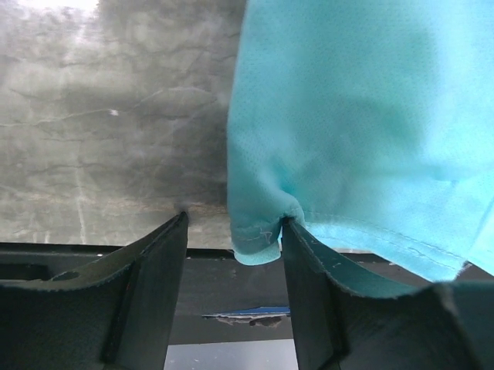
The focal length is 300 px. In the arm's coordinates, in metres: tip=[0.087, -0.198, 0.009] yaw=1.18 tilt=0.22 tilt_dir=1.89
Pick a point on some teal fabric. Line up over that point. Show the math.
Teal fabric: at (360, 117)
Where the gripper would land: (233, 222)
Offset right in the picture ≈ 0.048 m
Offset up in the picture ≈ 0.057 m
Picture right, in the arm's axes = (cos(yaw), sin(yaw)) = (cos(1.18), sin(1.18)) = (0.381, 0.925)
Picture up, in the arm's axes = (-sin(yaw), cos(yaw)) = (-0.925, 0.381)
Move = offset right × picture right + offset up × picture up = 0.048 × (0.381, 0.925) + 0.057 × (-0.925, 0.381) = (-0.034, 0.066) m
New position = tip + move = (0.087, -0.198) + (-0.034, 0.066) = (0.053, -0.132) m
Distance to move = √((-0.034)² + 0.066²) = 0.074 m
Lined up already (within 0.02 m)? 0.074 ≥ 0.02, so no
